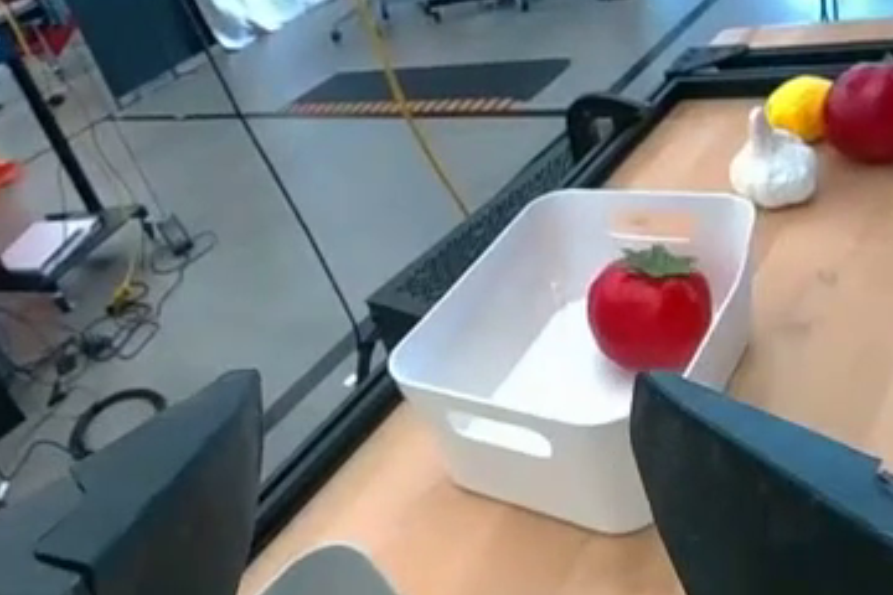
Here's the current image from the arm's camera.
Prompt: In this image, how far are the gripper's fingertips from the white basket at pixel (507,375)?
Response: 40.4 centimetres

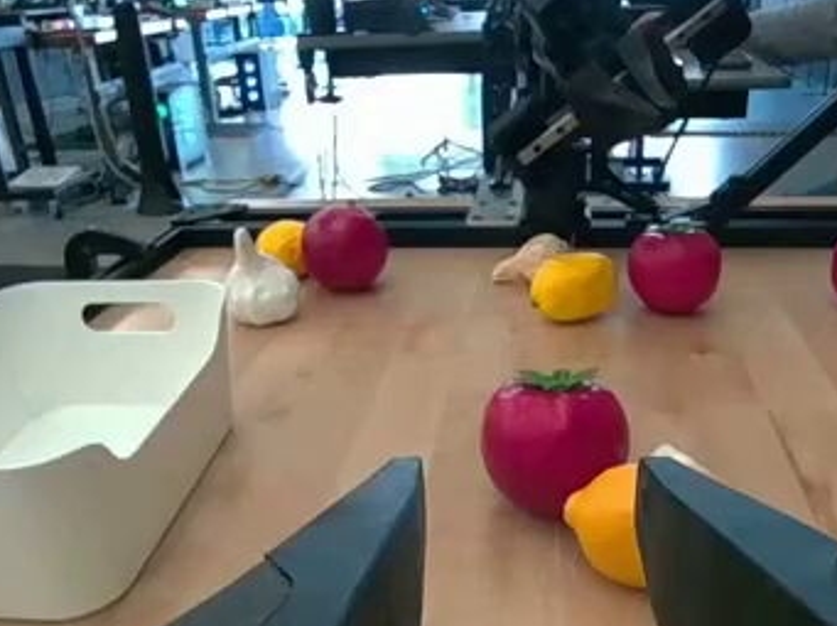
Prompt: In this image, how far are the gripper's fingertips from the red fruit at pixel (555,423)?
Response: 24.6 centimetres

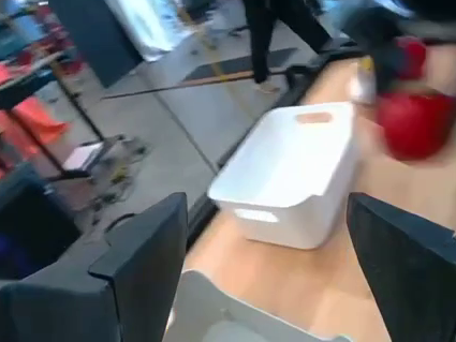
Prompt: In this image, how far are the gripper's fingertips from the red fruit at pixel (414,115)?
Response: 20.9 centimetres

